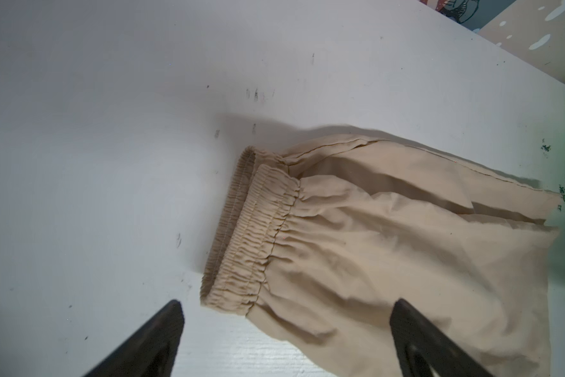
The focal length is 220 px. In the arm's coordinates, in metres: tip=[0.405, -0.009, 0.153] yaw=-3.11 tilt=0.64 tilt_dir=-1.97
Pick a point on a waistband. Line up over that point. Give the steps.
Waistband: pixel (246, 232)
Spot straight below the gripper: (250, 262)
Error right in the image ≈ -0.004 m
Error up in the image ≈ 0.024 m
Image right, in the arm's axes = (cos(yaw), sin(yaw)) = (cos(-3.11), sin(-3.11)) = (-1.000, -0.032)
Image up, in the arm's axes = (-sin(yaw), cos(yaw)) = (0.032, -1.000)
Move = error right * image right + error up * image up = -0.004 * (-1.000, -0.032) + 0.024 * (0.032, -1.000) = (0.005, -0.024) m
Target = tip + move = (0.405, -0.009) + (0.005, -0.024) = (0.410, -0.033) m
Length of the move = sqrt(0.005^2 + (-0.024)^2) = 0.025 m
Lined up before moving (within 0.02 m)? 0.025 >= 0.02, so no
